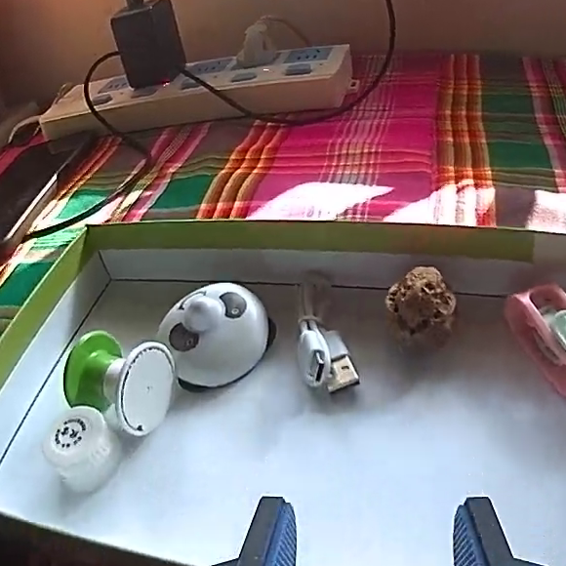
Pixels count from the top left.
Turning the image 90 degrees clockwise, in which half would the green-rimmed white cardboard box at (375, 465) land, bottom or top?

bottom

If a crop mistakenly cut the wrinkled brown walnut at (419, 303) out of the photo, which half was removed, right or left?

right

